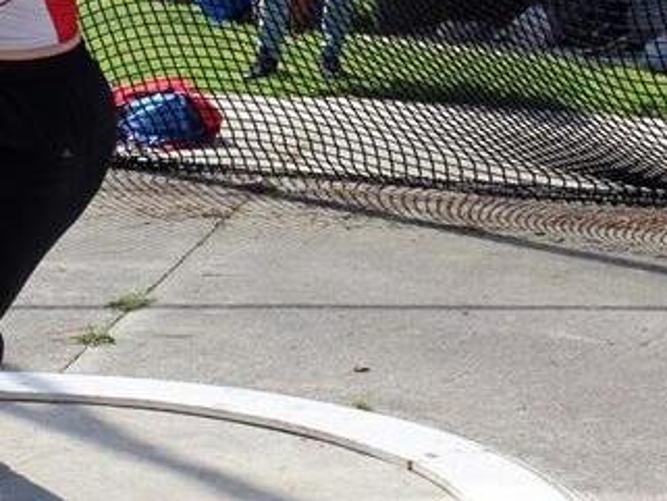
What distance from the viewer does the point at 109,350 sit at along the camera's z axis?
6.05m

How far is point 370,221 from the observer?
7810 millimetres

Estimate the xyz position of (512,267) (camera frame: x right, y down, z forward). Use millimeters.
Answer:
(574, 52, 7136)

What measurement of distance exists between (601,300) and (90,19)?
17.8ft

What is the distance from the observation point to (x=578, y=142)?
8.56m

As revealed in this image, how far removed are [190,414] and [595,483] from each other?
1.04 metres

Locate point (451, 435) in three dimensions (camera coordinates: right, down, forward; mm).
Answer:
(278, 435, 5239)

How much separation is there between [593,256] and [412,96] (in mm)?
2334

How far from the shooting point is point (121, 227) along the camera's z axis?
25.1 ft

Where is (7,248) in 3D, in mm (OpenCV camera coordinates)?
(-704, -4, 4711)

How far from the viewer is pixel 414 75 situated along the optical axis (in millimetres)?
9621

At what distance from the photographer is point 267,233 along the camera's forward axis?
7.58m

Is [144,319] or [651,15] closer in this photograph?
[144,319]

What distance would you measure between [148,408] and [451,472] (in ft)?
2.97

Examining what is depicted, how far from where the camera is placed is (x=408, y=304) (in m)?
6.63

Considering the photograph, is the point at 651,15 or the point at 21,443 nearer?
the point at 21,443

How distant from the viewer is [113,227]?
766 centimetres

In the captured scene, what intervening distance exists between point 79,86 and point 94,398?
3.43ft

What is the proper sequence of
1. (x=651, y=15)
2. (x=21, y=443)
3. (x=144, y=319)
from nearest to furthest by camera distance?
(x=21, y=443) < (x=144, y=319) < (x=651, y=15)

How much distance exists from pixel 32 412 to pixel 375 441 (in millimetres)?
892

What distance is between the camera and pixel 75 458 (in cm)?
505

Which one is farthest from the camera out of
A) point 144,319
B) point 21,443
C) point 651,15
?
point 651,15
